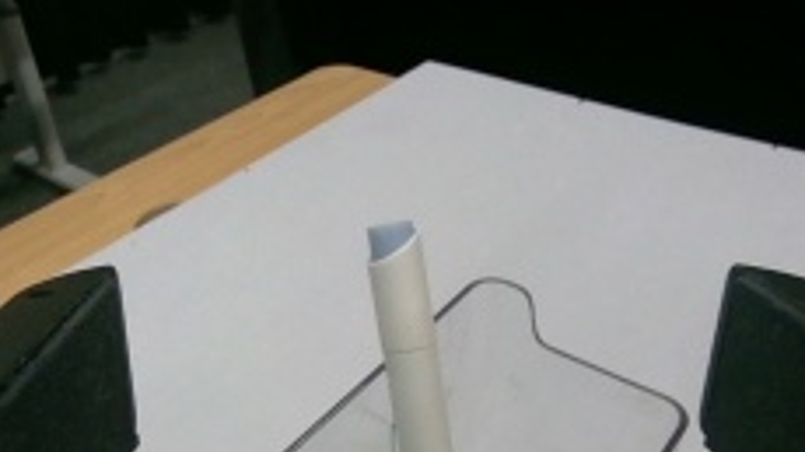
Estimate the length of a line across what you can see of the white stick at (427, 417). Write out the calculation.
Actual size ≈ 1.3 cm
Endpoints: (392, 423), (447, 414)
Size in the image = √((447 - 392)² + (423 - 414)²) = 56 px
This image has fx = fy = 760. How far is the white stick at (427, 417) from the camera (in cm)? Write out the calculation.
Distance = focal length × actual size / size in the image = 760 × 1.3 / 56 = 17.6 cm
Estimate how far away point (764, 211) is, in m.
0.405
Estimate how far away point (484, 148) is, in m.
0.472
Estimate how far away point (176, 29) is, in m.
2.548
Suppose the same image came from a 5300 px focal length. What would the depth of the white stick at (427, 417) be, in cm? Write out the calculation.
Distance = focal length × actual size / size in the image = 5300 × 1.3 / 56 = 123.0 cm
